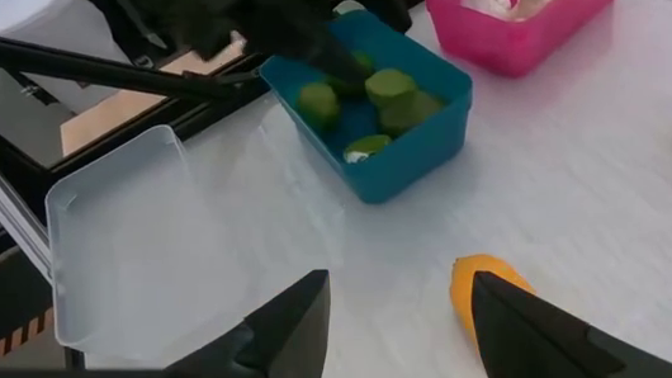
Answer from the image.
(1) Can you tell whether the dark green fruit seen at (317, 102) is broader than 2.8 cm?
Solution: Yes
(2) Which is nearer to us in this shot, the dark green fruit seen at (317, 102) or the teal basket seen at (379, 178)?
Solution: The teal basket
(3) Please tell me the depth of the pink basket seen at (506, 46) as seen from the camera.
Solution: Approximately 368 mm
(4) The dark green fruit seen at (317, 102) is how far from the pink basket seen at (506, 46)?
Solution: Approximately 179 mm
